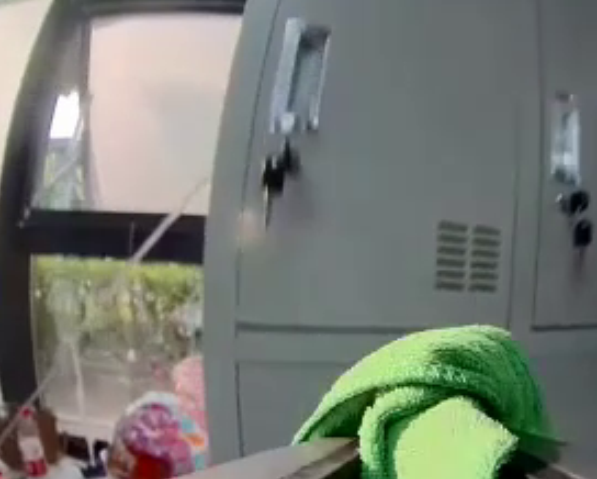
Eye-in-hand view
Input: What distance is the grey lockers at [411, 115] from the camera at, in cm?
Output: 29
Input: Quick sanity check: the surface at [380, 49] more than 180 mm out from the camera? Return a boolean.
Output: true
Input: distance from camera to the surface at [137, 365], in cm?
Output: 110
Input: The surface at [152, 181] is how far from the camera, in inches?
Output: 47
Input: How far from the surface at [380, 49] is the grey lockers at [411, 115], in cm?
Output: 7
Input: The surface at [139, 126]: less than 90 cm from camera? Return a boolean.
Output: false
